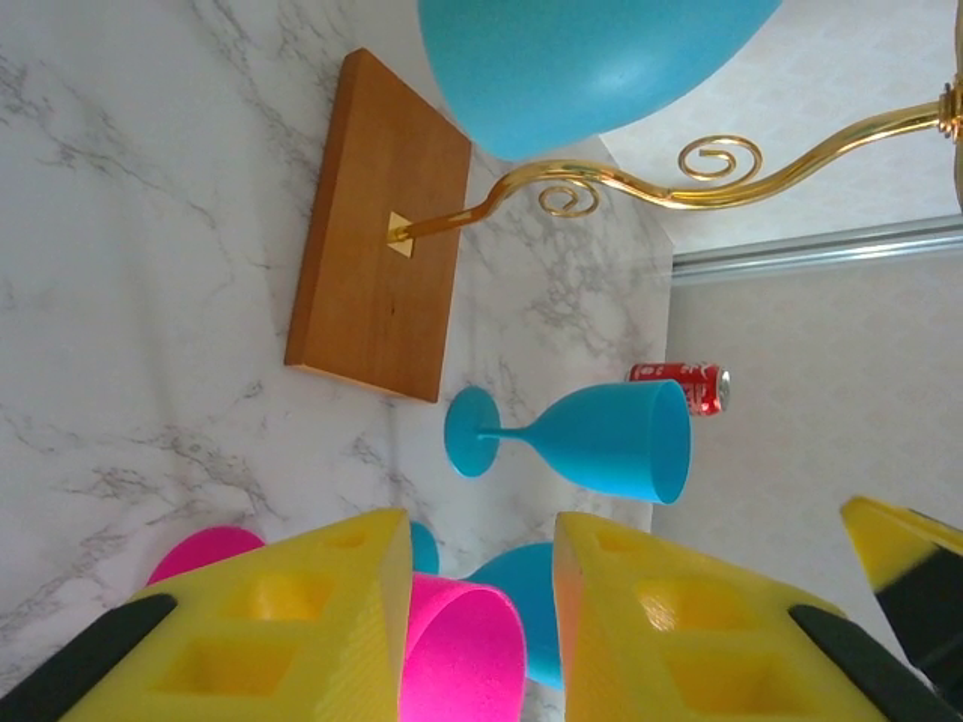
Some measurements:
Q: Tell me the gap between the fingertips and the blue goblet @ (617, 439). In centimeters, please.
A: 29.3 cm.
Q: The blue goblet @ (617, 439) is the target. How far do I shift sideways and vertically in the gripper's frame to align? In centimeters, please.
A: 8.2 cm right, then 15.7 cm down.
